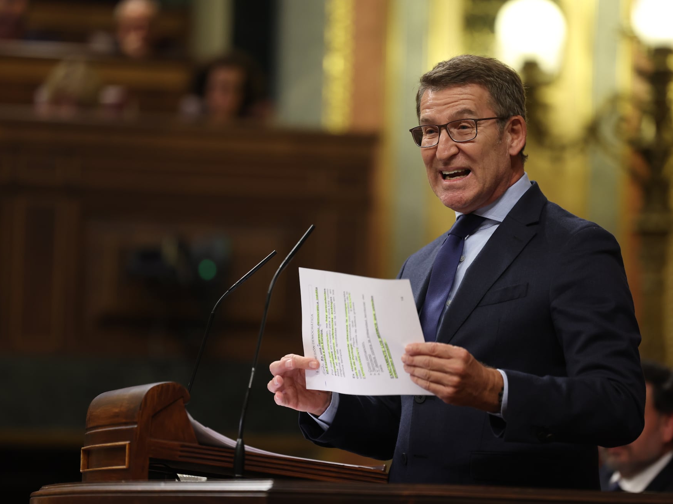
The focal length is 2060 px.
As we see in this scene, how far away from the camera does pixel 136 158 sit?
1068 cm

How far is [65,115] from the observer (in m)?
10.8

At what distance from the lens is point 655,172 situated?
10450mm

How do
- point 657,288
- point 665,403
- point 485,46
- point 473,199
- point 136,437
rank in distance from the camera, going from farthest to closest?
point 485,46
point 657,288
point 665,403
point 473,199
point 136,437

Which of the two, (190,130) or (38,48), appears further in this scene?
(38,48)

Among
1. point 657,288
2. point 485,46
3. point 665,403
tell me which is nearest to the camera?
point 665,403

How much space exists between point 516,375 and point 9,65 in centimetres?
1122

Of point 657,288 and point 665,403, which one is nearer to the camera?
point 665,403

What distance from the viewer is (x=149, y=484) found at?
3020 mm

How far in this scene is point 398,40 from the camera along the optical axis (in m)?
13.1

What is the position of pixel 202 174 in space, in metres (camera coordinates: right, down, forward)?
(-0.70, -0.40, 10.74)

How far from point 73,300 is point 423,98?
20.5 feet

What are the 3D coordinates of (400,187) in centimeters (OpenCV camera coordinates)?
(40, -40, 1292)

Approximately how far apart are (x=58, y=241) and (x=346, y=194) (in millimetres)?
1592

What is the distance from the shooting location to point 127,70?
14.7 m

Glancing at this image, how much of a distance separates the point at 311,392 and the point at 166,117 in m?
7.77

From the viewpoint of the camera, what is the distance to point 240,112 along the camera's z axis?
1152cm

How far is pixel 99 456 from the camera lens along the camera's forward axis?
3495 millimetres

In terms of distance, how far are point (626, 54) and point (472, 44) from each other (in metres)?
0.96

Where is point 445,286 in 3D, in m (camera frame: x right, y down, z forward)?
(0.21, 0.07, 4.03)

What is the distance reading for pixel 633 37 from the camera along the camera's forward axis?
10.3 metres

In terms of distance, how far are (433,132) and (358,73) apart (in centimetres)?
926

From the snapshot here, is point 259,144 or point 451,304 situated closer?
point 451,304
